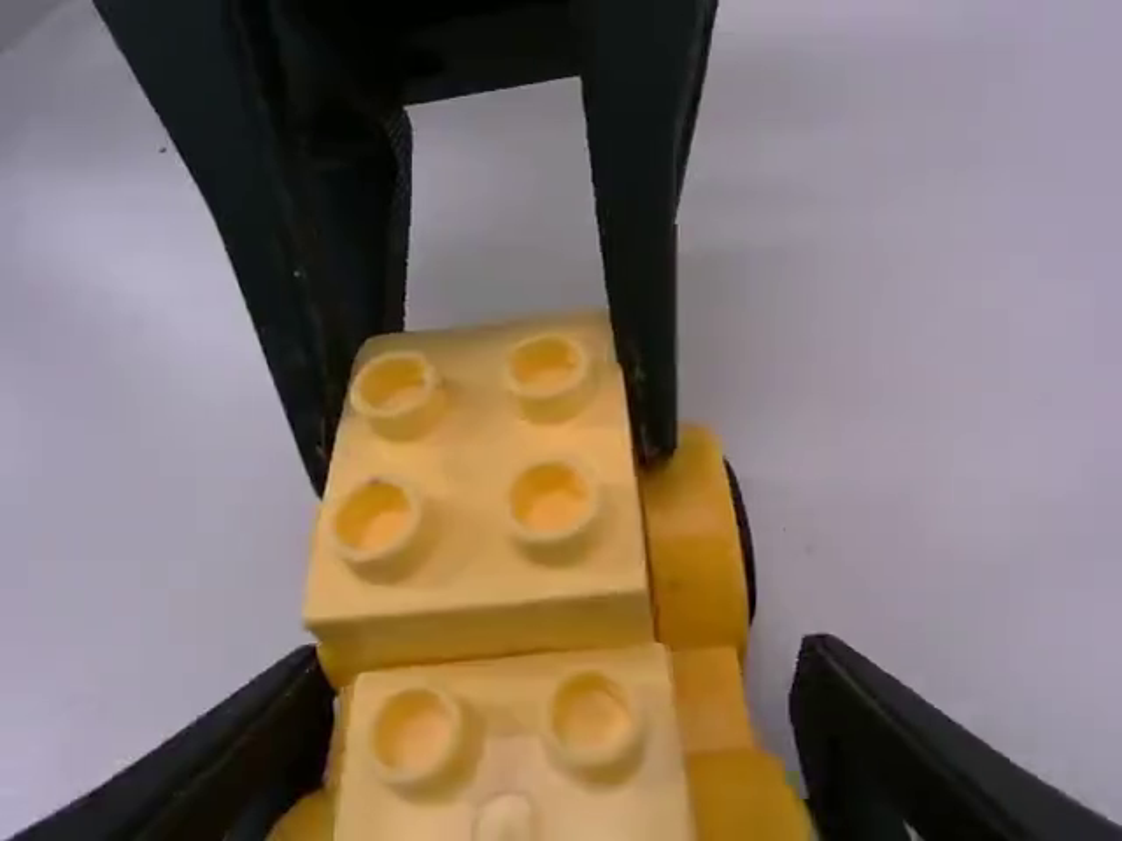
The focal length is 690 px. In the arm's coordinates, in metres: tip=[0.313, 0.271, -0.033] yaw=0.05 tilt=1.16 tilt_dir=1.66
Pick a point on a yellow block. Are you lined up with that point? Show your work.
Yellow block: pixel (698, 587)
Going straight down, the gripper lands at: (568, 680)
Offset right in the image ≈ 0.018 m
Offset up in the image ≈ 0.004 m
Image right, in the arm's axes = (cos(yaw), sin(yaw)) = (cos(0.05), sin(0.05)) = (0.999, 0.050)
Image up, in the arm's axes = (-sin(yaw), cos(yaw)) = (-0.050, 0.999)
Move = offset right × image right + offset up × image up = 0.018 × (0.999, 0.050) + 0.004 × (-0.050, 0.999) = (0.018, 0.005) m
Goal = tip + move = (0.313, 0.271) + (0.018, 0.005) = (0.331, 0.276) m
Length of the move = √(0.018² + 0.005²) = 0.019 m
Lined up (within 0.02 m)? 0.019 < 0.02, so yes
